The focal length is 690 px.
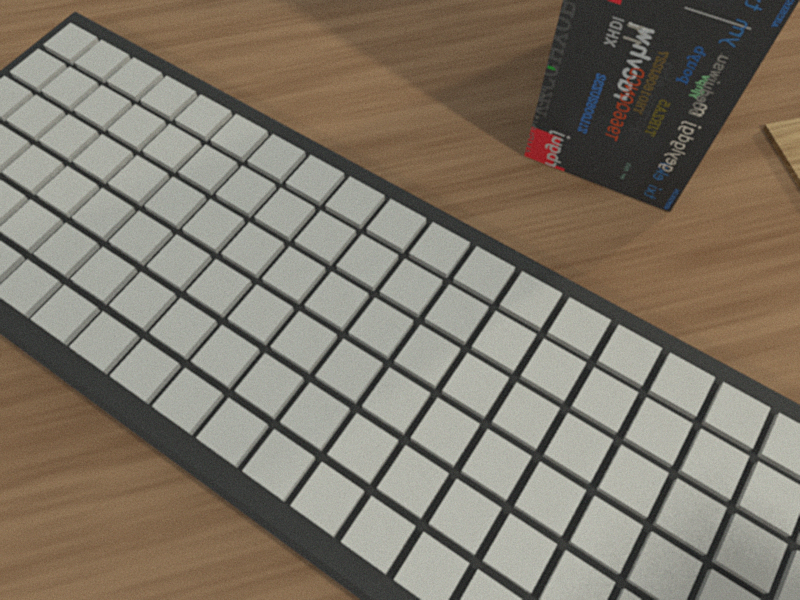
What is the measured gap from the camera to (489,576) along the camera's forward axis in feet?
0.670

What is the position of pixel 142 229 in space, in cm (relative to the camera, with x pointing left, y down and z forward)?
(9.6, -2.6, 25.6)

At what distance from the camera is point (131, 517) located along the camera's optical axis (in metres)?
0.228

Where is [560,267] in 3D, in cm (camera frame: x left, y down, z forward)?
(-6.3, -1.3, 27.1)

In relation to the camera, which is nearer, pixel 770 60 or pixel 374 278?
pixel 374 278

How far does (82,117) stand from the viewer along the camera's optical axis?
28.4cm

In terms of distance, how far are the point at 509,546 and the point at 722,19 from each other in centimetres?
16.9

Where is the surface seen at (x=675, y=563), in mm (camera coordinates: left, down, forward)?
(-81, 77, 203)

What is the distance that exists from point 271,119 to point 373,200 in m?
0.060

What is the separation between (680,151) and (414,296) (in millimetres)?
112

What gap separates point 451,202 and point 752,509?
15.5cm

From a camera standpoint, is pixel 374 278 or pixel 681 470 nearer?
pixel 681 470

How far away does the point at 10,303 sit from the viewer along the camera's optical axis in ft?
0.795

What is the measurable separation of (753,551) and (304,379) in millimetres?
148

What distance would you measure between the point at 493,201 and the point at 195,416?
145mm

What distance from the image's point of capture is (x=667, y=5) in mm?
210

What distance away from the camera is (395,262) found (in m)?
0.253

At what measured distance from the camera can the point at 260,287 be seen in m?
0.245

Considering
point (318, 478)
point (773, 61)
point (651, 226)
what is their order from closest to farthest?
point (318, 478) < point (651, 226) < point (773, 61)

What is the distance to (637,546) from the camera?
8.19 inches

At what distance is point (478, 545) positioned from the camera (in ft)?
0.674

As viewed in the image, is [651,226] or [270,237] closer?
[270,237]

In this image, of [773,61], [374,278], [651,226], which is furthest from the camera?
[773,61]
